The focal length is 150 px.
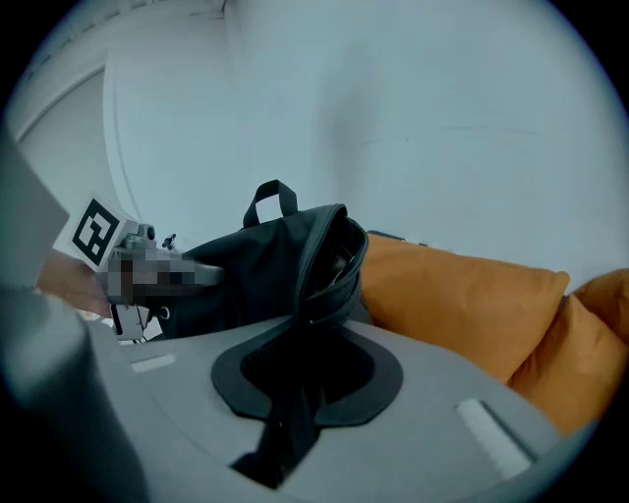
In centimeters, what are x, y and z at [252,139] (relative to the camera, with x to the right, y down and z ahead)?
(-39.4, -68.0, 77.4)

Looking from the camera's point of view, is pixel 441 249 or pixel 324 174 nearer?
pixel 441 249

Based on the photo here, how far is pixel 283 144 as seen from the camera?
2.326 ft

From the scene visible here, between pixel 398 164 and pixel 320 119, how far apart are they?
1.143 feet

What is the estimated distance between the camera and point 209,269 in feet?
0.474

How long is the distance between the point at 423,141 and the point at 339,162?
0.298 meters

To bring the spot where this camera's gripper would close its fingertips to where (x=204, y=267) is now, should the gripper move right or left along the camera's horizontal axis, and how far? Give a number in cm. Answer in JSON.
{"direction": "left", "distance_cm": 11.4}

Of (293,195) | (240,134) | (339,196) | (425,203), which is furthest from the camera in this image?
(240,134)

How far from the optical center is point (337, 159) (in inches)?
19.94

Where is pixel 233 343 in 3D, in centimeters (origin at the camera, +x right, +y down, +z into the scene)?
(-4.1, 4.8, 6.2)

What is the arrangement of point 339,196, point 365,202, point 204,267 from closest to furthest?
point 204,267 < point 365,202 < point 339,196

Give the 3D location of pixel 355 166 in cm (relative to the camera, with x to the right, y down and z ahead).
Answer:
(13.9, -28.0, 46.4)

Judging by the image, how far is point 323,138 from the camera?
0.500 m

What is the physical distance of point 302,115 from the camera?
1.679 ft

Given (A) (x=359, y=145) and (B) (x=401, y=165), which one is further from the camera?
(A) (x=359, y=145)

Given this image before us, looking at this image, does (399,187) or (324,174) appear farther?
(324,174)

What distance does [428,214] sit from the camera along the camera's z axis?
343 mm

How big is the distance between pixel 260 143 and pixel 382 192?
785mm

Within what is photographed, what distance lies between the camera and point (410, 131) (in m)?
0.277

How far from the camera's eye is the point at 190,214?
0.866 metres

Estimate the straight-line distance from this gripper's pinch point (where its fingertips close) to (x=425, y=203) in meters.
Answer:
0.422

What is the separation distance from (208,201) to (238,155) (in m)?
0.389

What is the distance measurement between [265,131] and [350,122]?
603 millimetres

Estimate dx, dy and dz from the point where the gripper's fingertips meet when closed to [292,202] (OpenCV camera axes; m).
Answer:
(-0.024, -0.116, 0.095)

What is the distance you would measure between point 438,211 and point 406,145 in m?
0.192

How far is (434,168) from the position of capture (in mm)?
279
